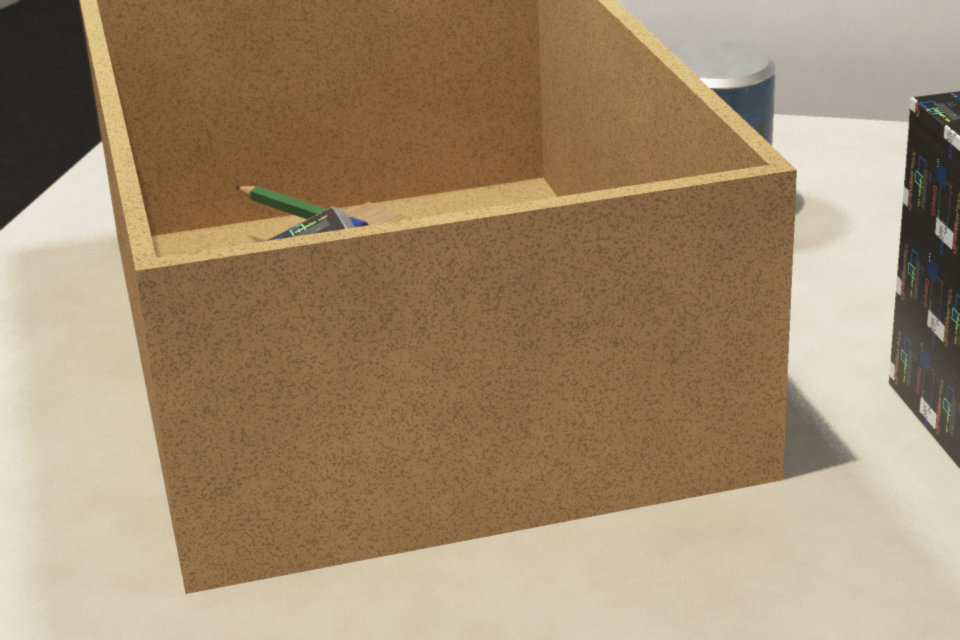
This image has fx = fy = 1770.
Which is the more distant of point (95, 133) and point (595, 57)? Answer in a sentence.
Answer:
For point (95, 133) versus point (595, 57), the deeper object is point (95, 133).
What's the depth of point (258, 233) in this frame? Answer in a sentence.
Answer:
Measured from the camera, point (258, 233) is 45.8 in away.
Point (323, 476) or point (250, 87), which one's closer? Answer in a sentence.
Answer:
In the comparison between point (250, 87) and point (323, 476), the closer to the camera is point (323, 476).
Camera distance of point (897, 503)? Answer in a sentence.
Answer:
From the lens, point (897, 503) is about 34.2 in away.
